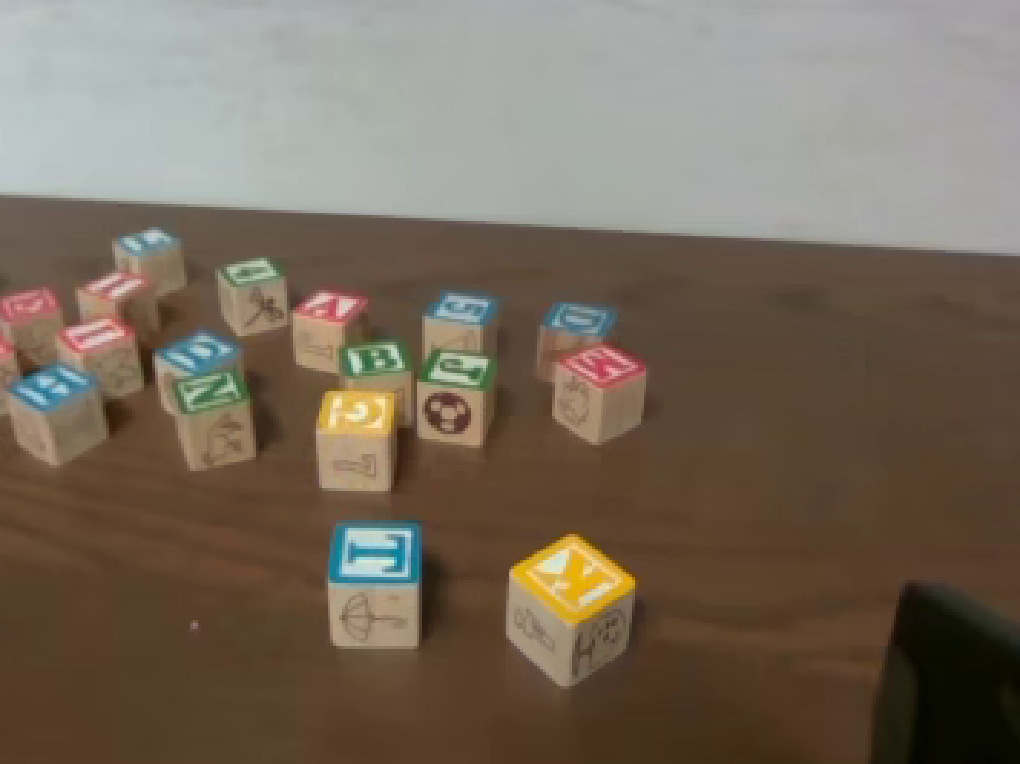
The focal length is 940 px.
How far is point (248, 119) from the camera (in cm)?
62.9
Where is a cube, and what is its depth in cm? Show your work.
Position in the image: (570, 607)
Opposite edges: (518, 563), (622, 654)
Span in pixels = √((622 − 518)² + (654 − 563)²) = 138 px
Physical span ≈ 4.5 cm
Distance from the camera = focal length × physical span / span in pixels = 940 × 4.5 / 138 = 30.7 cm
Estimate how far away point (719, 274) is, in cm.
55.4
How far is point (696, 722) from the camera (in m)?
0.29
